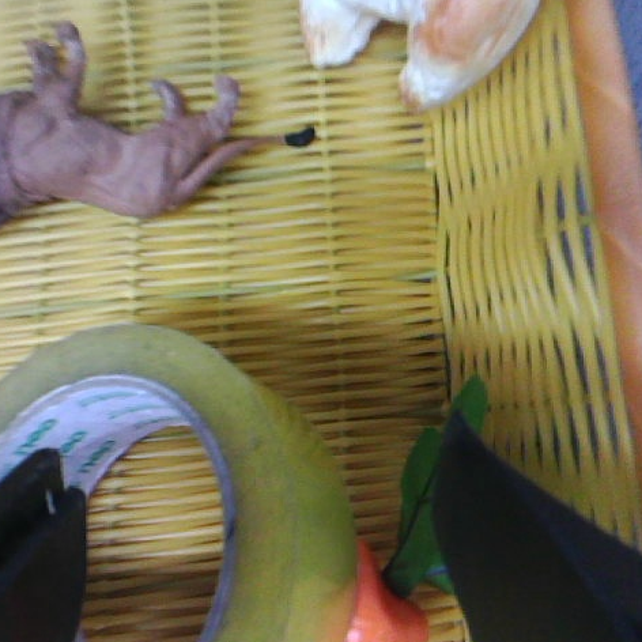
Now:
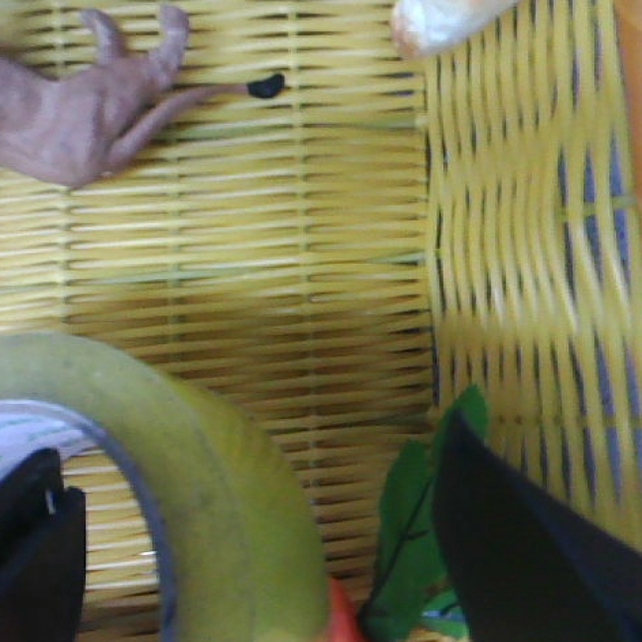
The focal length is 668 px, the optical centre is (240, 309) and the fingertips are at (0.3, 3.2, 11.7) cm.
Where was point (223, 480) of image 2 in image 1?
[271, 427]
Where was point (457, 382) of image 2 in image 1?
[465, 378]
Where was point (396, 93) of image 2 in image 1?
[408, 141]
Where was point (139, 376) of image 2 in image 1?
[204, 353]
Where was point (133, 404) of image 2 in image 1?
[200, 374]
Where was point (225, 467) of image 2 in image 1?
[272, 419]
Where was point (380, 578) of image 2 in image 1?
[401, 542]
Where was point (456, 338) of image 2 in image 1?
[464, 342]
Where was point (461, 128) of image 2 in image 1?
[462, 168]
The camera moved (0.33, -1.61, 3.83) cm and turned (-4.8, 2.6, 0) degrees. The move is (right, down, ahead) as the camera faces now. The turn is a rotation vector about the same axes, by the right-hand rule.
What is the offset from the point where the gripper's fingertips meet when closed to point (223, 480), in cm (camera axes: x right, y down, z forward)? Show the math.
Same point in image 1: (271, 427)
Lens distortion: small
With the camera's turn undone = (271, 427) rotated by (4.8, -2.6, 0) degrees = (240, 370)
Disparity in y = 370 - 480 = -110 px
Pixels from centre = 370 - 309 = 61 px
Depth = (focal length * move down - pixels from centre * move ahead) / disparity = (668 * (-1.61) - 61 * 3.83) / (-110) = (-1075.48 - 233.63) / (-110) = -1309.11 / (-110) = 11.9 cm
Right of the camera = (x - centre x) * depth / focal length = (223 - 240) * 11.9 / 668 = -0.3 cm
Down from the camera = (y - centre y) * depth / focal length = (480 - 309) * 11.9 / 668 = 3.0 cm
Offset = (right, down, depth) - fingertips = (-0.3, 3.0, 11.9) - (0.3, 3.2, 11.7) = (-0.6, -0.2, 0.2) cm
Is that point where the fingertips would close? yes
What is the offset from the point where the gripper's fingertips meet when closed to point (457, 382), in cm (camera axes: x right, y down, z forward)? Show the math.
Same point in image 1: (465, 378)
Lens distortion: small
With the camera's turn undone = (465, 378) rotated by (4.8, -2.6, 0) degrees = (431, 321)
Disparity in y = 321 - 382 = -61 px
Pixels from centre = 321 - 309 = 12 px
Depth = (focal length * move down - pixels from centre * move ahead) / disparity = (668 * (-1.61) - 12 * 3.83) / (-61) = (-1075.48 - 45.96) / (-61) = -1121.44 / (-61) = 18.4 cm
Right of the camera = (x - centre x) * depth / focal length = (457 - 240) * 18.4 / 668 = 6.0 cm
Down from the camera = (y - centre y) * depth / focal length = (382 - 309) * 18.4 / 668 = 2.0 cm
Offset = (right, down, depth) - fingertips = (6.0, 2.0, 18.4) - (0.3, 3.2, 11.7) = (5.7, -1.2, 6.7) cm
Is that point where the fingertips would close? no
